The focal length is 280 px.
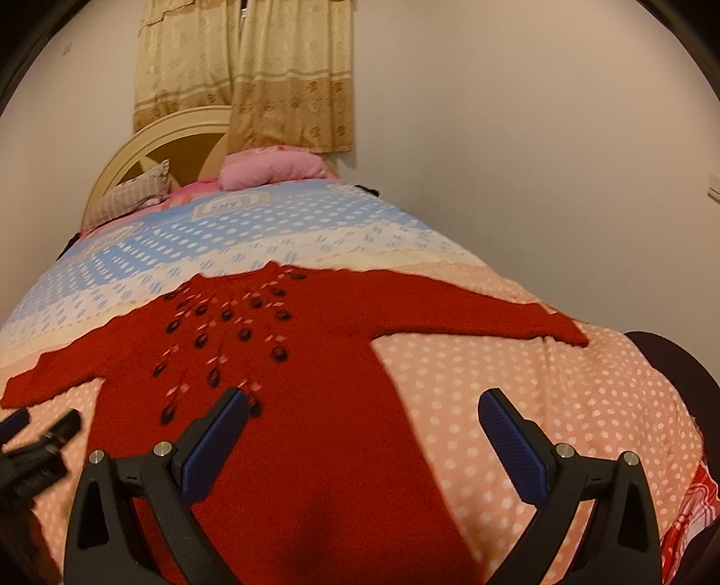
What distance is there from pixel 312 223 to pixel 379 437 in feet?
1.903

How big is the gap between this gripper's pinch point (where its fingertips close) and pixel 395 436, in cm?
12.5

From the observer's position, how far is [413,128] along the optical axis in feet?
5.337

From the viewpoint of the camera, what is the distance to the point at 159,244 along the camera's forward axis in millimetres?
596

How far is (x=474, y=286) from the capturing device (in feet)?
1.484

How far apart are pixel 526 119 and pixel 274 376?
1.387 m

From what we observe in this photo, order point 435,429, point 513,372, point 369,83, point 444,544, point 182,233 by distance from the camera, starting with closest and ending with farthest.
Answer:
point 444,544 → point 435,429 → point 513,372 → point 182,233 → point 369,83

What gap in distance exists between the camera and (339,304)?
39.0cm

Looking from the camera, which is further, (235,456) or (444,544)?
(235,456)

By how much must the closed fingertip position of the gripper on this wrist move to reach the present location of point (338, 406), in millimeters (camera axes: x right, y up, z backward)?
(-24, -53, -126)

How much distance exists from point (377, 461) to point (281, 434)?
0.290ft

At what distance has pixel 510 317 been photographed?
0.393 metres

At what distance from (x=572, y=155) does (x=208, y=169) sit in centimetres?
186.9

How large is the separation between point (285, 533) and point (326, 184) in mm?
1195

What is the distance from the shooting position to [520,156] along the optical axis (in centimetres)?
99.0

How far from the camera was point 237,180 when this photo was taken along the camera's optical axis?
41.87 inches

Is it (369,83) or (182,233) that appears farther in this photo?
(369,83)

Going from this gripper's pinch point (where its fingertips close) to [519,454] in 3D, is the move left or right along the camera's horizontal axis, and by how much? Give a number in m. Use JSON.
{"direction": "right", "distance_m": 0.050}

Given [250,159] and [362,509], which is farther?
[250,159]

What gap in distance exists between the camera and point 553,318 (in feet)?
1.315

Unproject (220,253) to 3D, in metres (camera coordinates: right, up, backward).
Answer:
(-0.296, 0.123, -0.516)

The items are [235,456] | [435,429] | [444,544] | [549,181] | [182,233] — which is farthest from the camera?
[549,181]

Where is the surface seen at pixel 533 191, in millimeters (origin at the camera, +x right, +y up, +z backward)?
(776, 550, -1001)

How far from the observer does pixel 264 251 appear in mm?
520

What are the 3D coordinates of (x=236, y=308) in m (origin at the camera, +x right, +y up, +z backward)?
(-0.184, 0.005, -0.376)

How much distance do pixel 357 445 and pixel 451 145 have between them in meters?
1.691

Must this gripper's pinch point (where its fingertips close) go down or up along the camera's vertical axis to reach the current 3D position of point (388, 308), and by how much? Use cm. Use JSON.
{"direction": "up", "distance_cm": 4.1}
